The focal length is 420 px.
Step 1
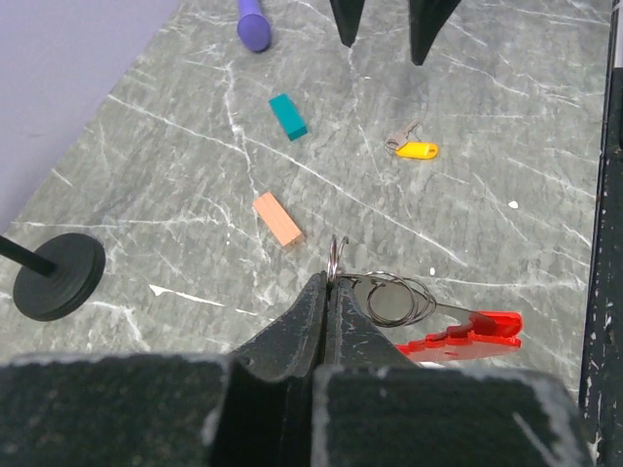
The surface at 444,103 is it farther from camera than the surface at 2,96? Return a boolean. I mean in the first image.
false

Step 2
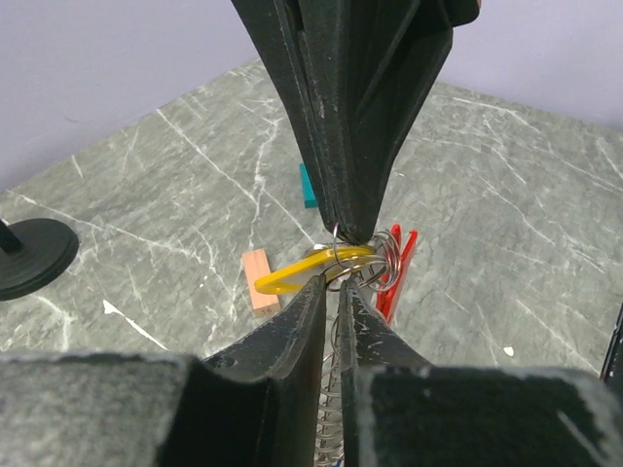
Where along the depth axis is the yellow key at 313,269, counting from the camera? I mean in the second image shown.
14.5 centimetres

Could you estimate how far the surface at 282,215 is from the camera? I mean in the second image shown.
51.0 centimetres

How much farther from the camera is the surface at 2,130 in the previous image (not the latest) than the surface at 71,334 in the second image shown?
17.2 centimetres

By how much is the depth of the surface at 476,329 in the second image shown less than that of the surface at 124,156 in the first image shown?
23.8 centimetres

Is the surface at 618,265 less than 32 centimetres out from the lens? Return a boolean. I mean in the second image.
false

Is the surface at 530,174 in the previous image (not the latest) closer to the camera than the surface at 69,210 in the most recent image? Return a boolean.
true

